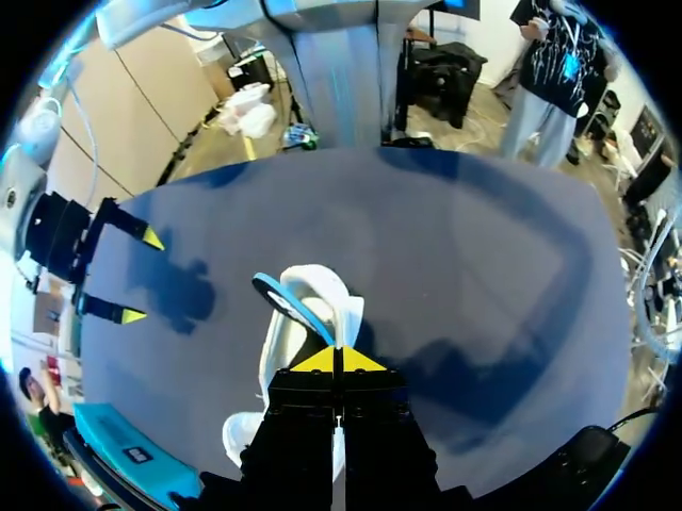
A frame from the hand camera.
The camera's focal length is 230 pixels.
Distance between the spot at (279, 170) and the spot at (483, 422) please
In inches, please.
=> 21.4 inches
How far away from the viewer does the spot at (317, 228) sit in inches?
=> 13.5 inches
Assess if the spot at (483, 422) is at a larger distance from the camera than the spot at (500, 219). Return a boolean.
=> False
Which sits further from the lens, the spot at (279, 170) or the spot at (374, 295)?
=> The spot at (279, 170)
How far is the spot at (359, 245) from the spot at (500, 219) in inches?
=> 9.7 inches
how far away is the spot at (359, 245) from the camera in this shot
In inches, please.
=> 12.7 inches
